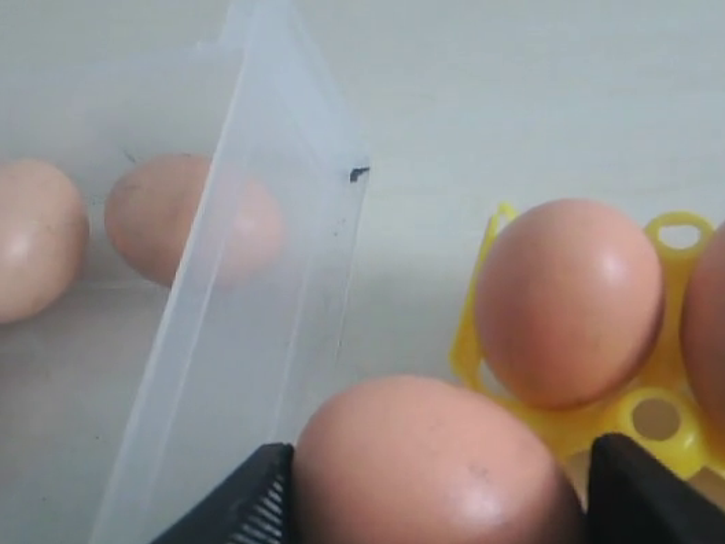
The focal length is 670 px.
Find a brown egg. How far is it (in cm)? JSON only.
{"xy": [437, 525], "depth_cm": 9.6}
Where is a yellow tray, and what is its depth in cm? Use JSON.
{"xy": [659, 416], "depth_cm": 13.9}
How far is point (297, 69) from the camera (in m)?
0.207
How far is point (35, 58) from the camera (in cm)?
32.8
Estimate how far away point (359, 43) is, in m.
0.284
